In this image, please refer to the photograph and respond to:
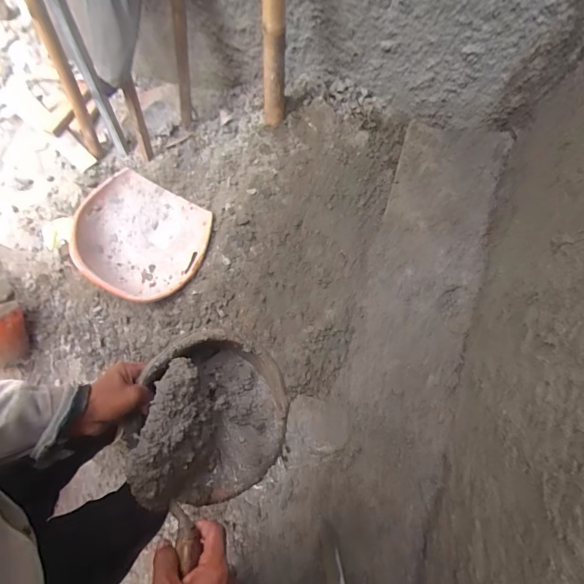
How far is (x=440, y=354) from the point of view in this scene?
1.23 meters

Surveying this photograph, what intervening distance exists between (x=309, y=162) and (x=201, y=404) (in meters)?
1.04

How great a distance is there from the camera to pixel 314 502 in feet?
3.79

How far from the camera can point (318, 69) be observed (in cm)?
131.8

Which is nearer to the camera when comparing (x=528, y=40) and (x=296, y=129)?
(x=528, y=40)

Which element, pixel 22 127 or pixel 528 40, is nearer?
pixel 528 40

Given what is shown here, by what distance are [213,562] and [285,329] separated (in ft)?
2.80

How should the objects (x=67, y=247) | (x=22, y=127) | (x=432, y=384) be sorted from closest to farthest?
(x=432, y=384), (x=67, y=247), (x=22, y=127)

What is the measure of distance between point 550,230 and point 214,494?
967mm

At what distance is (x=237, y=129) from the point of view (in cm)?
135.4

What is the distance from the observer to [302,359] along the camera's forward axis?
121.5 cm

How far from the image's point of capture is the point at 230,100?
60.64 inches

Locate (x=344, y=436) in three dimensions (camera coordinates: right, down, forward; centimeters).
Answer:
(16.2, 45.1, 119.2)

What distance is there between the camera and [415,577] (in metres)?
1.05

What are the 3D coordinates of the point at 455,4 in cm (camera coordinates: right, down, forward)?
(42.9, -75.6, 100.5)

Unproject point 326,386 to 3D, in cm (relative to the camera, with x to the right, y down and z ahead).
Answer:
(11.0, 30.0, 121.9)

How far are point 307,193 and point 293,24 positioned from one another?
1.684 feet

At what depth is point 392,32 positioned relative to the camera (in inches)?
44.60

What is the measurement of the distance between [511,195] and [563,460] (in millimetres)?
914

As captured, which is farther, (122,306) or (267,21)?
(122,306)

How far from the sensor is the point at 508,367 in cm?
94.9

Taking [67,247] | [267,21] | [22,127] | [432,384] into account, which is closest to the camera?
[267,21]

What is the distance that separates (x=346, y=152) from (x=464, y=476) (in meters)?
1.06
